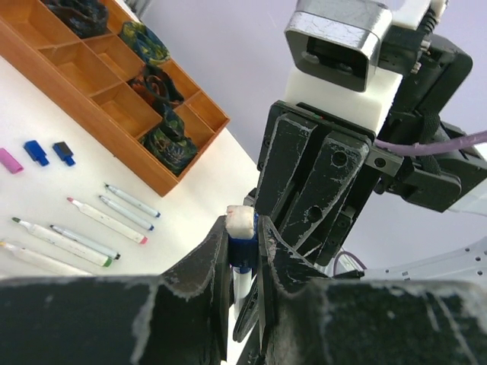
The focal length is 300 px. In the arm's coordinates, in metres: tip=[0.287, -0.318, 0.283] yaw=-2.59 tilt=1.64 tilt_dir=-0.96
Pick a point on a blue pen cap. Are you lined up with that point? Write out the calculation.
Blue pen cap: at (242, 250)
Going straight down, the gripper lands at: (70, 347)
Gap right in the picture ≈ -0.010 m (as if seen from straight overhead; perspective puts the point's pixel right of the landing spot)
Gap up in the picture ≈ -0.027 m (as if seen from straight overhead; perspective puts the point's pixel above the landing spot)
Picture right, in the arm's axes = (cos(yaw), sin(yaw)) = (cos(-2.59), sin(-2.59)) = (-0.852, -0.524)
Picture up, in the arm's axes = (-sin(yaw), cos(yaw)) = (0.524, -0.852)
Move = gap right * picture right + gap up * picture up = -0.010 * (-0.852, -0.524) + (-0.027) * (0.524, -0.852) = (-0.006, 0.028) m
Target = tip + move = (0.287, -0.318) + (-0.006, 0.028) = (0.281, -0.290) m
Length of the move = sqrt((-0.006)^2 + 0.028^2) = 0.029 m
Lined up (within 0.02 m)? 0.029 >= 0.02, so no
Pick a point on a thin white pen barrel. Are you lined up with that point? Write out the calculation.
Thin white pen barrel: at (77, 249)
Going straight down, the gripper lands at: (70, 347)
Gap right in the picture ≈ -0.034 m (as if seen from straight overhead; perspective puts the point's pixel right of the landing spot)
Gap up in the picture ≈ 0.096 m
Picture right, in the arm's axes = (cos(yaw), sin(yaw)) = (cos(-2.59), sin(-2.59)) = (-0.852, -0.524)
Picture up, in the arm's axes = (-sin(yaw), cos(yaw)) = (0.524, -0.852)
Move = gap right * picture right + gap up * picture up = -0.034 * (-0.852, -0.524) + 0.096 * (0.524, -0.852) = (0.079, -0.064) m
Target = tip + move = (0.287, -0.318) + (0.079, -0.064) = (0.366, -0.382) m
Length of the move = sqrt(0.079^2 + (-0.064)^2) = 0.102 m
Lined up (within 0.02 m)? 0.102 >= 0.02, so no
